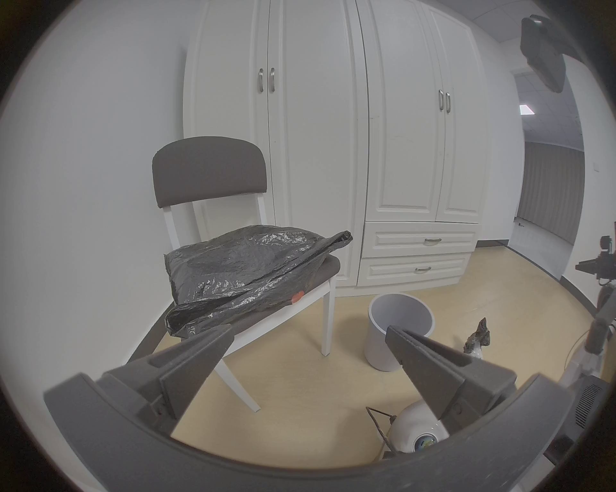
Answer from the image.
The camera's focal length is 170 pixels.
- camera distance difference point (290,348) vs point (413,323): 3.8 inches.
- depth of point (343,395): 17.3 inches.
- depth reading for point (205,113): 20.1 inches.
- point (346,181) camera range: 25.7 inches.
